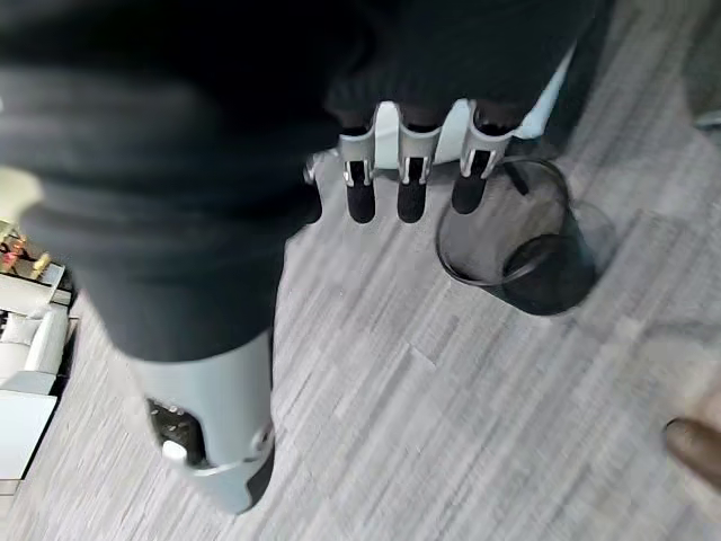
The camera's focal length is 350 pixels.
Looking at this photo, what's the depth of the point at [537, 445]? Spell it out.
Sixty-two centimetres
How far away from the viewer does the point at [433, 271] sit? Spell it out.
Eighty-seven centimetres
Along the viewing direction, how far away is the point at [635, 379]? Spell it out.
Fifty-six centimetres
between the point at [604, 342] and the point at [299, 458] which is further from camera
The point at [299, 458]
How far does the point at [281, 424] lie from the point of view of this shot? Spell it out.
One hundred seven centimetres
The point at [237, 352] — depth? Spell it out.
Eight centimetres
